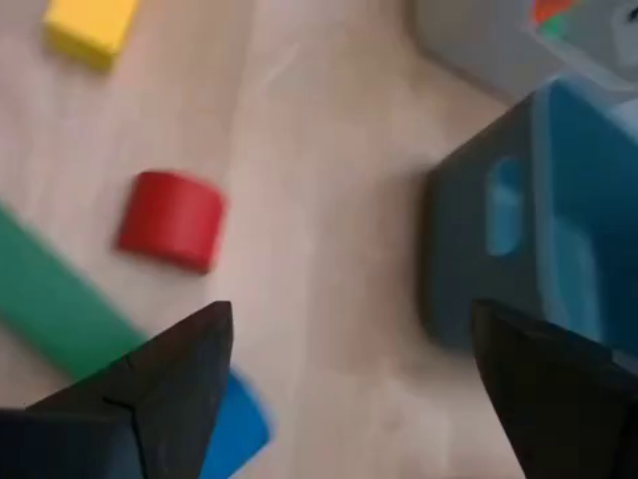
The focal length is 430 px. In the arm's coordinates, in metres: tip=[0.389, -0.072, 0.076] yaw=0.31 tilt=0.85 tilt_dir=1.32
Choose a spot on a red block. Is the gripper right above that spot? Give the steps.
Red block: pixel (172, 220)
Going straight down, the gripper lands at: (228, 340)
Gap right in the picture ≈ -0.032 m
Gap up in the picture ≈ 0.038 m
Picture right, in the arm's axes = (cos(yaw), sin(yaw)) = (cos(0.31), sin(0.31)) = (0.952, 0.305)
Picture up, in the arm's axes = (-sin(yaw), cos(yaw)) = (-0.305, 0.952)
Move = gap right × picture right + gap up × picture up = -0.032 × (0.952, 0.305) + 0.038 × (-0.305, 0.952) = (-0.042, 0.026) m
New position = tip + move = (0.389, -0.072) + (-0.042, 0.026) = (0.347, -0.046) m
Length of the move = √((-0.042)² + 0.026²) = 0.049 m
Lined up (within 0.02 m)? 0.049 ≥ 0.02, so no
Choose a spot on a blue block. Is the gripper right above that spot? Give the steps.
Blue block: pixel (238, 425)
Going straight down, the gripper lands at: (228, 340)
Gap right in the picture ≈ -0.001 m
Gap up in the picture ≈ -0.030 m
Picture right, in the arm's axes = (cos(yaw), sin(yaw)) = (cos(0.31), sin(0.31)) = (0.952, 0.305)
Picture up, in the arm's axes = (-sin(yaw), cos(yaw)) = (-0.305, 0.952)
Move = gap right × picture right + gap up × picture up = -0.001 × (0.952, 0.305) + (-0.030) × (-0.305, 0.952) = (0.008, -0.029) m
New position = tip + move = (0.389, -0.072) + (0.008, -0.029) = (0.397, -0.101) m
Length of the move = √(0.008² + (-0.029)²) = 0.030 m
Lined up (within 0.02 m)? 0.030 ≥ 0.02, so no
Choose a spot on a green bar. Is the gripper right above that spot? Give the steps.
Green bar: pixel (24, 285)
Going straight down, the gripper lands at: (228, 340)
Gap right in the picture ≈ -0.072 m
Gap up in the picture ≈ 0.011 m
Picture right, in the arm's axes = (cos(yaw), sin(yaw)) = (cos(0.31), sin(0.31)) = (0.952, 0.305)
Picture up, in the arm's axes = (-sin(yaw), cos(yaw)) = (-0.305, 0.952)
Move = gap right × picture right + gap up × picture up = -0.072 × (0.952, 0.305) + 0.011 × (-0.305, 0.952) = (-0.072, -0.011) m
New position = tip + move = (0.389, -0.072) + (-0.072, -0.011) = (0.317, -0.083) m
Length of the move = √((-0.072)² + (-0.011)²) = 0.073 m
Lined up (within 0.02 m)? 0.073 ≥ 0.02, so no
